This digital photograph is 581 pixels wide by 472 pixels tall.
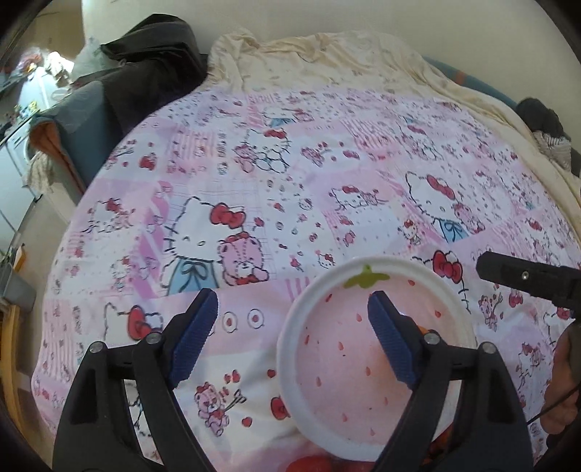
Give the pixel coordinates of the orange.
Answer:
(422, 329)

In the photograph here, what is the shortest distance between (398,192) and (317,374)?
0.255m

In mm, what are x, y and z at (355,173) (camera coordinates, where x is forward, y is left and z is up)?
(317, -95, 89)

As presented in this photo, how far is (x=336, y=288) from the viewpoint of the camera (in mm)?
203

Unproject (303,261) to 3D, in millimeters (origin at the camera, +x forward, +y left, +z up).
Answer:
(217, -11, -27)

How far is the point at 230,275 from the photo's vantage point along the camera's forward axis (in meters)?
0.195

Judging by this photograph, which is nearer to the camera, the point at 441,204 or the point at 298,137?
the point at 441,204

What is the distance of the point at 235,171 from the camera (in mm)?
300

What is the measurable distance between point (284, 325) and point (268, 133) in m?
0.332

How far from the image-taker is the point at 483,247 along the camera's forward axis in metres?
0.227

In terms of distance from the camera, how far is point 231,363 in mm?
159

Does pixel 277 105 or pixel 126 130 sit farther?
pixel 277 105

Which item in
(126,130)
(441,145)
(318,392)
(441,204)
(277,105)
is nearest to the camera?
(318,392)

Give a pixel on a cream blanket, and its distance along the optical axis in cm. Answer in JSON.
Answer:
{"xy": [326, 58], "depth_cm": 88.8}

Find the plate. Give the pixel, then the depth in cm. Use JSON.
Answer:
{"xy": [286, 349], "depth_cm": 15.9}

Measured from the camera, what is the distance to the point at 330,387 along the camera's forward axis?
0.512 ft

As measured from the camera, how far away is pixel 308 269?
21.1 centimetres

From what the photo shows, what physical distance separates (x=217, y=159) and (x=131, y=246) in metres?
0.182

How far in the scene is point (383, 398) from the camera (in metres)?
0.148

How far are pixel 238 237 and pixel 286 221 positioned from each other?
5.9cm
